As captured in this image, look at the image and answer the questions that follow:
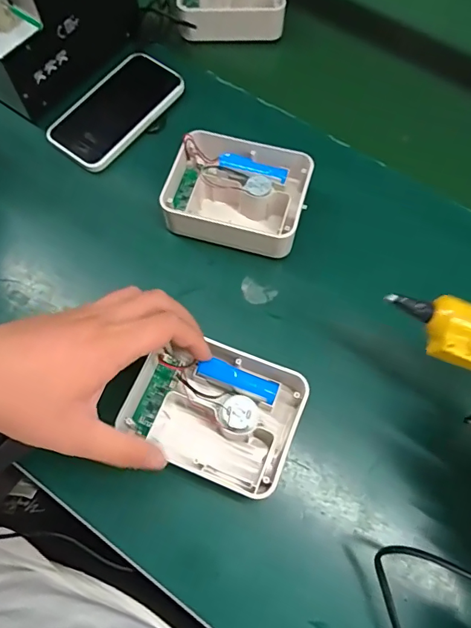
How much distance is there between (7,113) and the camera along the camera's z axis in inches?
19.44

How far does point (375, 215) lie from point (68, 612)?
473mm

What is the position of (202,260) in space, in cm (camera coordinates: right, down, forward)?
(-3.2, -5.2, 43.9)

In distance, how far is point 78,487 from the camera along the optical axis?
13.38 inches

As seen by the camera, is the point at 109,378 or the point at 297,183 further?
the point at 297,183

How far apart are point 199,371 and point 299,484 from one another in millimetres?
121

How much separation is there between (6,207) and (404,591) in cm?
50.4

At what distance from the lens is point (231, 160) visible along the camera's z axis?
0.447 meters

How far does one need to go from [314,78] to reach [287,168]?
0.746 ft

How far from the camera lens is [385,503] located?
0.361 m

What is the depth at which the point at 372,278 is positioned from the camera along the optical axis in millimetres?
490

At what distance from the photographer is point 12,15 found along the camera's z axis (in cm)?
43.9

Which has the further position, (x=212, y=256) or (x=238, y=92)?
(x=238, y=92)

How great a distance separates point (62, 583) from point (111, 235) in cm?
32.7

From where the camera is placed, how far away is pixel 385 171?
1.592 feet

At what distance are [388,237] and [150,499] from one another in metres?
0.347

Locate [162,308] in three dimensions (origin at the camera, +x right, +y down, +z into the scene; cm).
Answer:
(-5.4, -0.4, 33.5)

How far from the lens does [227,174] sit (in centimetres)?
44.7

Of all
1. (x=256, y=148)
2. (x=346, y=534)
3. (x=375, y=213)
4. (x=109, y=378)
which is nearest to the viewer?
(x=109, y=378)

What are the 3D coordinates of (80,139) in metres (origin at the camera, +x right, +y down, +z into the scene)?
(-0.190, -0.214, 0.556)

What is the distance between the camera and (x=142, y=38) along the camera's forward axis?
1.788 ft

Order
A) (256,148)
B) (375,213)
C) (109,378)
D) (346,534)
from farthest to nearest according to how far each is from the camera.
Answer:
(375,213) → (256,148) → (346,534) → (109,378)

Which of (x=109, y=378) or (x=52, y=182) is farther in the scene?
(x=52, y=182)
